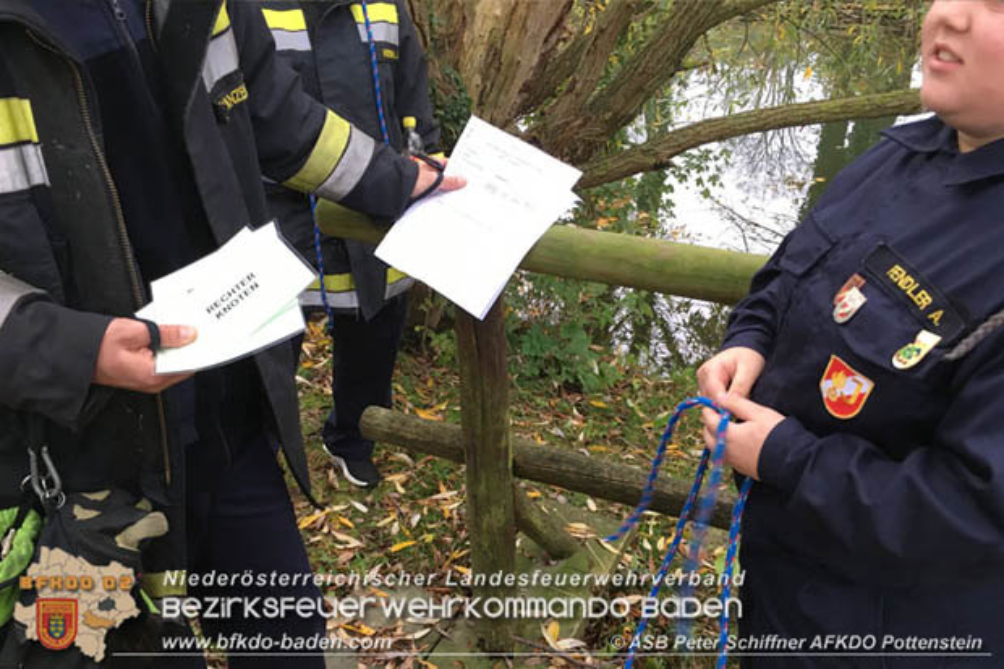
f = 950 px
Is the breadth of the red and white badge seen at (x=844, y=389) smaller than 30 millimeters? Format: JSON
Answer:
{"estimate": false}
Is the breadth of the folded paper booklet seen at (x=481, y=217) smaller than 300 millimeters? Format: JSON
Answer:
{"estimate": true}
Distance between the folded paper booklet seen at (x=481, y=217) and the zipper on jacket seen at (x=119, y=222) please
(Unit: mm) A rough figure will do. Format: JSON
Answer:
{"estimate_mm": 551}
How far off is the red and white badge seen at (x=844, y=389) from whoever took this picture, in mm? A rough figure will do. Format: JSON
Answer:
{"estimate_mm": 1133}
